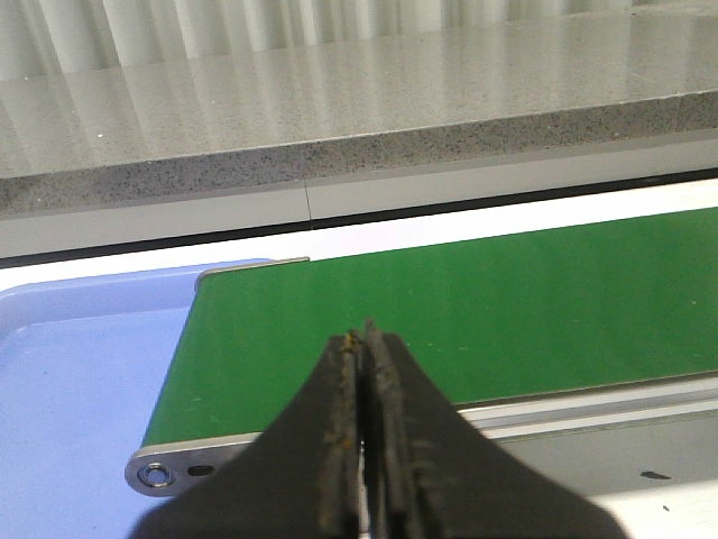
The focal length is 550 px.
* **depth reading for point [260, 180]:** 21 inches.
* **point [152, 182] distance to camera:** 21 inches.
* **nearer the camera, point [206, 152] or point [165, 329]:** Point [165, 329].
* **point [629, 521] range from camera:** 11 inches.
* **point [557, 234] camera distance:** 15 inches.
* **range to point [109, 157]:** 21 inches.
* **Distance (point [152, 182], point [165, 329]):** 7 inches.
